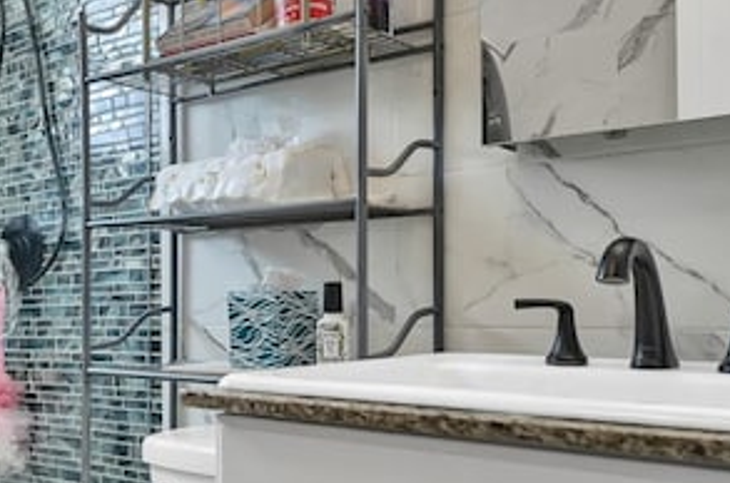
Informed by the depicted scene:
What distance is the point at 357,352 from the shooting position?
4.83 feet

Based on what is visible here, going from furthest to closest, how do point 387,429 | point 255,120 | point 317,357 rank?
point 255,120, point 317,357, point 387,429

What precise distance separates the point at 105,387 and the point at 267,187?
2.03 ft

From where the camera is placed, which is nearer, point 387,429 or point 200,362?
point 387,429

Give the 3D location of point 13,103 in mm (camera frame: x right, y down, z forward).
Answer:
(-747, -296, 1828)

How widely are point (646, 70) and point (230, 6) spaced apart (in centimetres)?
72

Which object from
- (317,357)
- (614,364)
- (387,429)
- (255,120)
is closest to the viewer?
(387,429)

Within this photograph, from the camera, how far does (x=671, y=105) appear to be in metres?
1.30

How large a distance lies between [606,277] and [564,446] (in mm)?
370

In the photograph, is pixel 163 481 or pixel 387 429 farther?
pixel 163 481

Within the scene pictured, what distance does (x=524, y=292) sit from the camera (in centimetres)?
144

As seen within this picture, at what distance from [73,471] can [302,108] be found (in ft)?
2.93

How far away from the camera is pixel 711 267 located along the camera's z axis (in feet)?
4.27

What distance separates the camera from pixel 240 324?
1.57m

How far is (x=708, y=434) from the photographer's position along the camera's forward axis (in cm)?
74

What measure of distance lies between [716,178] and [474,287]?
38 cm

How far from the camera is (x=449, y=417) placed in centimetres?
84

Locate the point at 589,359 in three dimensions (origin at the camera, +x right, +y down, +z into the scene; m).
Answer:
(0.30, 0.17, 1.28)

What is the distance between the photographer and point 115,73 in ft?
5.70

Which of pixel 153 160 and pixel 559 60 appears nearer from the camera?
pixel 559 60

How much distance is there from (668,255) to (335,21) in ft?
1.99

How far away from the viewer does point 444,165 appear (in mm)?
1545

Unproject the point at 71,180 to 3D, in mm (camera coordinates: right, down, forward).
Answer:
(-629, -132, 1847)
